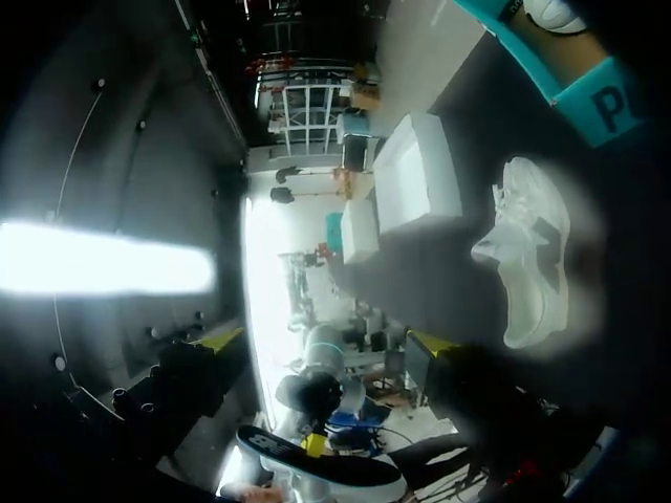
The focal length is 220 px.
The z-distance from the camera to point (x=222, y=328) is 390 cm.
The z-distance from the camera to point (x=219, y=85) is 264 cm.
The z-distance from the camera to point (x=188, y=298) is 320 cm.
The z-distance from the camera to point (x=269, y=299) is 459 cm.
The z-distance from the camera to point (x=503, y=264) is 24 cm.
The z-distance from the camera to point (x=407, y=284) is 83 cm.
